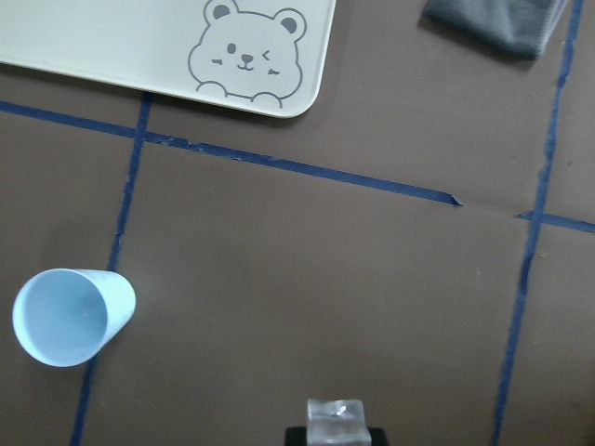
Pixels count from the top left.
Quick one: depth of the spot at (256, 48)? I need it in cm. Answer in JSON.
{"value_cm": 42.1}
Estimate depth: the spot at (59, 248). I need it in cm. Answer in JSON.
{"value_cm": 42.0}
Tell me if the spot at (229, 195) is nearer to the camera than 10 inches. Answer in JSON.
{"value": false}
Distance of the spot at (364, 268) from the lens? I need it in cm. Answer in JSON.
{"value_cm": 41.7}
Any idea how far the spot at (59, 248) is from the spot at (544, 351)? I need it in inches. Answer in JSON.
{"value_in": 19.0}
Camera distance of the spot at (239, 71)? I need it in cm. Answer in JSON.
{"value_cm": 42.1}
